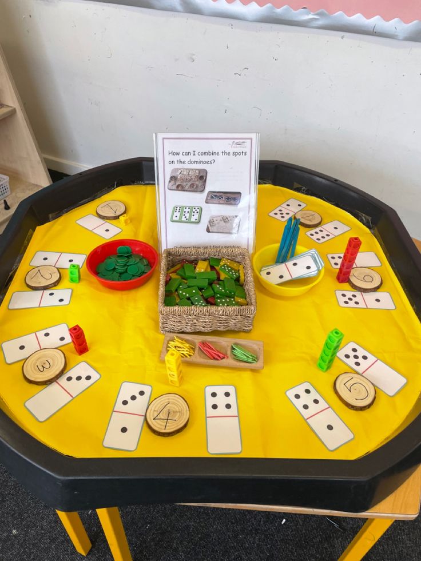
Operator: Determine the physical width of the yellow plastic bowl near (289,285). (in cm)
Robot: 13.4 centimetres
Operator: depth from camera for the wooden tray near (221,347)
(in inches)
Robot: 40.7 inches
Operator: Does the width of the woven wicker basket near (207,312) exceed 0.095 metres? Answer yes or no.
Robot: yes
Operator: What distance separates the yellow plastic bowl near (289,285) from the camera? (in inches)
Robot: 45.9 inches
